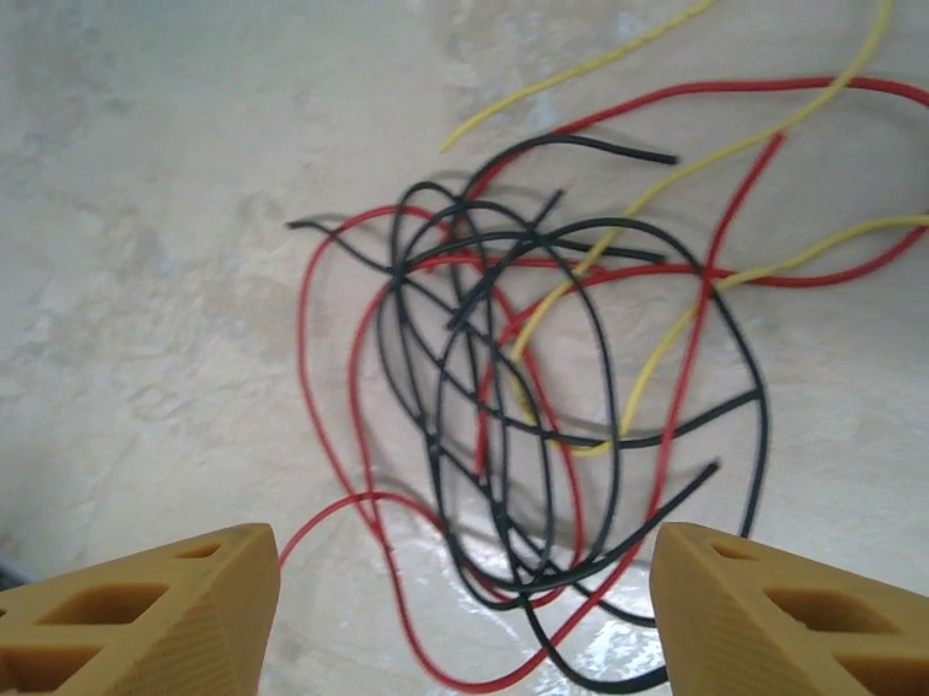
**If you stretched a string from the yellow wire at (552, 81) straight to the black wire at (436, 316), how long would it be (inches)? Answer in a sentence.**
The yellow wire at (552, 81) and the black wire at (436, 316) sit about 4.2 inches from each other.

